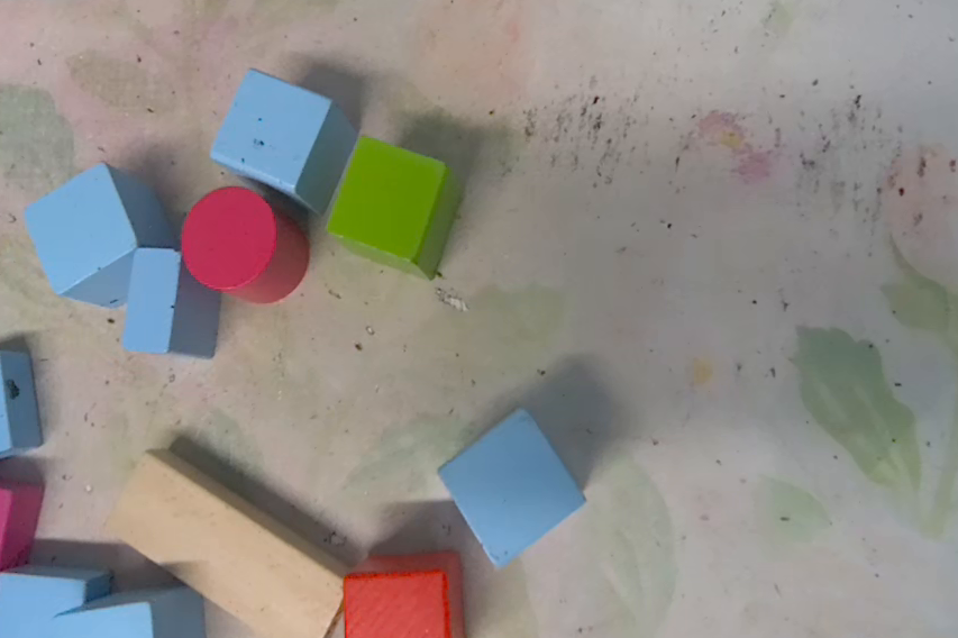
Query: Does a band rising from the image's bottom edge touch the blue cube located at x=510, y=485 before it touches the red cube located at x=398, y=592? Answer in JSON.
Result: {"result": "no"}
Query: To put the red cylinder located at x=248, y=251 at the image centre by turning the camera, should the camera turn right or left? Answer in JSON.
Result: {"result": "left"}
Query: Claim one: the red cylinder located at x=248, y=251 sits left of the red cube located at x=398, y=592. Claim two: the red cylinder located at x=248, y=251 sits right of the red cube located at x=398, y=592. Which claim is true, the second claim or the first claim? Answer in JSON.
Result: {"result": "the first claim"}
